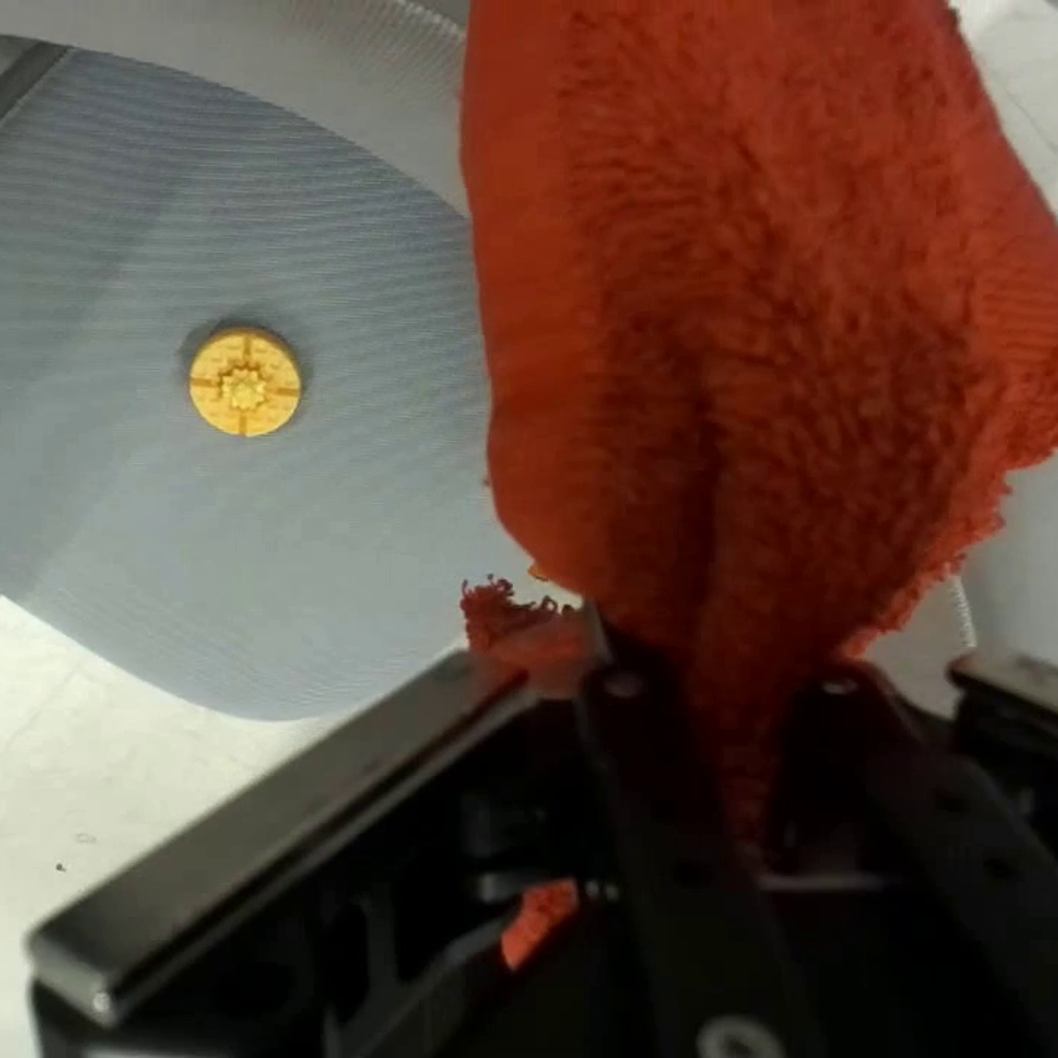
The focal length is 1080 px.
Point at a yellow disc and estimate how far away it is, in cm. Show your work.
Position in the image: (244, 372)
Endpoints: (190, 382), (300, 382)
Span in pixels = 300 - 190 = 110 px
True span ≈ 7.0 cm
Distance = focal length × true span / span in pixels = 1080 × 7.0 / 110 = 68.7 cm
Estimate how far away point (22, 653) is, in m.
1.34
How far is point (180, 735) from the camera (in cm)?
142.9
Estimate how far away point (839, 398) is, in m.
0.13
